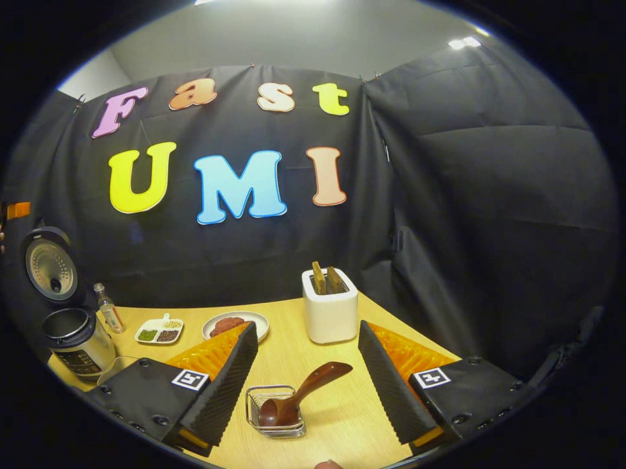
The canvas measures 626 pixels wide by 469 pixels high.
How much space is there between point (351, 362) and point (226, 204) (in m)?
0.764

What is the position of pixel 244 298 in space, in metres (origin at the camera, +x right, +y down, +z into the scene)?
(-0.302, 0.317, 0.839)

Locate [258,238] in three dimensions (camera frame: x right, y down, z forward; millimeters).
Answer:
(-228, 17, 848)

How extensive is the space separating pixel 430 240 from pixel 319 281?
0.596m

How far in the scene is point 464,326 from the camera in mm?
595

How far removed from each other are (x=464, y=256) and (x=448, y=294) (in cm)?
19.3

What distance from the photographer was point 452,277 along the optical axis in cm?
69.2

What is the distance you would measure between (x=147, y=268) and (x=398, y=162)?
1.276m

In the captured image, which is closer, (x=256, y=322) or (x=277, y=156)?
(x=256, y=322)

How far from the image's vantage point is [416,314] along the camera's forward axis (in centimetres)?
81.1

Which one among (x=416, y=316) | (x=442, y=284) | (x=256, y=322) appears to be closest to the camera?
(x=256, y=322)

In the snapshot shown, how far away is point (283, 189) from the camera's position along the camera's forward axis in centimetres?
87.7

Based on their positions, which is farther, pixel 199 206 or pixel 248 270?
pixel 248 270

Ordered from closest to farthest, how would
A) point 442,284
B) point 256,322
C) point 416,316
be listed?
1. point 256,322
2. point 442,284
3. point 416,316

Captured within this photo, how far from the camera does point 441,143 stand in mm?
657

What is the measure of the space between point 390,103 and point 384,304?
1200 millimetres

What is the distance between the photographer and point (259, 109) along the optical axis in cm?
80.1

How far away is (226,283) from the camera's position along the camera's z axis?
807 millimetres

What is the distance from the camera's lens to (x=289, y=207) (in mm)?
892

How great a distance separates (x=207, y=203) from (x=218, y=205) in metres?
0.046

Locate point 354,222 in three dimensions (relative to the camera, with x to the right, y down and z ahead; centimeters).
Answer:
(20.5, -6.8, 101.0)

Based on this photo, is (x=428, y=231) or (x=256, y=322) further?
(x=428, y=231)

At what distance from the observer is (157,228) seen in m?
0.672
